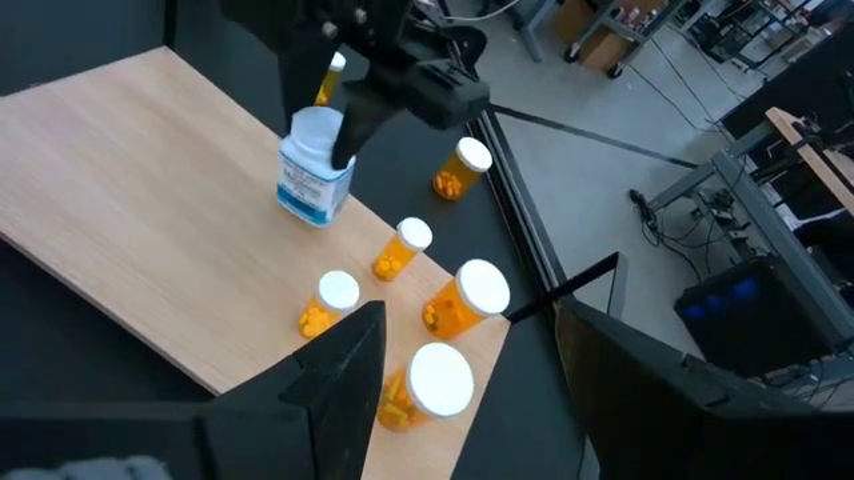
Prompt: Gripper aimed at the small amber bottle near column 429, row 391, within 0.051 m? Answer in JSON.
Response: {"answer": false}

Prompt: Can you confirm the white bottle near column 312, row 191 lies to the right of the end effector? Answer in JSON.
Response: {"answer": false}

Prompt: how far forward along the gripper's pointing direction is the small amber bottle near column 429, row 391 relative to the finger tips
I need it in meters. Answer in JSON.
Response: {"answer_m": 0.112}

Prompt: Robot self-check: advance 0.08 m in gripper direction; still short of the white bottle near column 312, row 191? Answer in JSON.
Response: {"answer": true}

